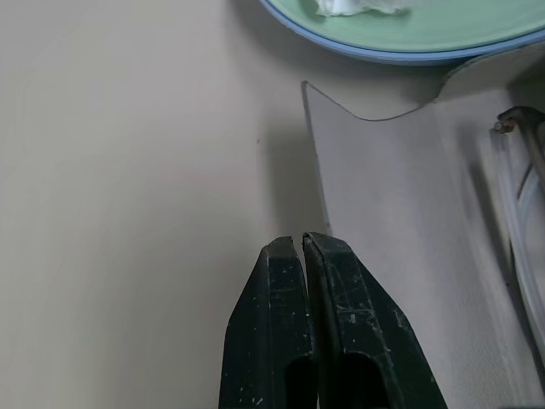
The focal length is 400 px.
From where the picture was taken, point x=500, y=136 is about 153 millimeters away.
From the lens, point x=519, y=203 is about 146 millimeters away.
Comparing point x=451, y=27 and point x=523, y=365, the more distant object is point x=451, y=27.
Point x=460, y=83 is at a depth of 158 millimeters.
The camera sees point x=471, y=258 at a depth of 148 millimeters.
